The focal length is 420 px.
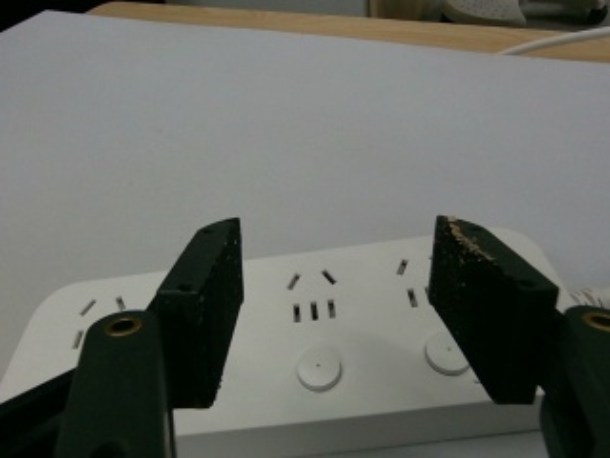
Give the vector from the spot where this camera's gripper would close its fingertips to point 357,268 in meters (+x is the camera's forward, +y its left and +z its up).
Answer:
(0.048, -0.011, -0.009)

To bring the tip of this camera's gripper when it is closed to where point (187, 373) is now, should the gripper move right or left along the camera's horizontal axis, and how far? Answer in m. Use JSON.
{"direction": "left", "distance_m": 0.030}

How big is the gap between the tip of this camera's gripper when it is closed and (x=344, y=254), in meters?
0.055

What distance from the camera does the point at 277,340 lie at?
144mm

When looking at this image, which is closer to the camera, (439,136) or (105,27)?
(439,136)

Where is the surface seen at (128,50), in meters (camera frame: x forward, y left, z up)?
(0.440, 0.188, 0.190)

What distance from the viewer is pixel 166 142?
29.9 centimetres

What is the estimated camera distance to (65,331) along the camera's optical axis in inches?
6.27

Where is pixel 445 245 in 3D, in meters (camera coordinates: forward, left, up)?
(0.095, -0.032, -0.004)

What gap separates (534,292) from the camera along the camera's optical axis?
0.069 meters

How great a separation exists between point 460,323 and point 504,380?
1.6cm

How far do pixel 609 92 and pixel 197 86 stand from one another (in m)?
0.306

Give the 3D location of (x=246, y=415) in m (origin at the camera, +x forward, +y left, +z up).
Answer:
(0.128, 0.018, -0.057)

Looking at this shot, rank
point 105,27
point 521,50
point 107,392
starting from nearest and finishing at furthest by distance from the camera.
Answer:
point 107,392, point 521,50, point 105,27

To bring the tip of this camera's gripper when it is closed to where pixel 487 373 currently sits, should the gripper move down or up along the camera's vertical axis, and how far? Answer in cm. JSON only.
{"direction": "down", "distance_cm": 2.1}

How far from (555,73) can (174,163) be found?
27.5 centimetres

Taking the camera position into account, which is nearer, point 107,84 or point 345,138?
point 345,138

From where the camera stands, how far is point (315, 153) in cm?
26.5

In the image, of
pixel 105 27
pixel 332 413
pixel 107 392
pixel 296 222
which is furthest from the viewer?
pixel 105 27

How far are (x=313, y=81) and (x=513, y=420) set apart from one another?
0.276 meters

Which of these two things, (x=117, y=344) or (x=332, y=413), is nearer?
(x=117, y=344)

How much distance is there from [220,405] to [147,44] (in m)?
0.427

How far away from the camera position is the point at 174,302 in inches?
2.76

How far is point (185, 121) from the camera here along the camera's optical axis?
1.040 feet

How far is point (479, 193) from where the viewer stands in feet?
0.724

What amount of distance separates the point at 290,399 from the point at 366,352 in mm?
29

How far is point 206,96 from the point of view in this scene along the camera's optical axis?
34.1 centimetres
